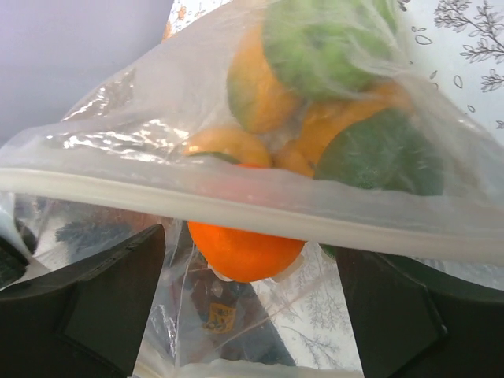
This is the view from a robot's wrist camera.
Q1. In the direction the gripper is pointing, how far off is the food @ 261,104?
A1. 12.8 centimetres

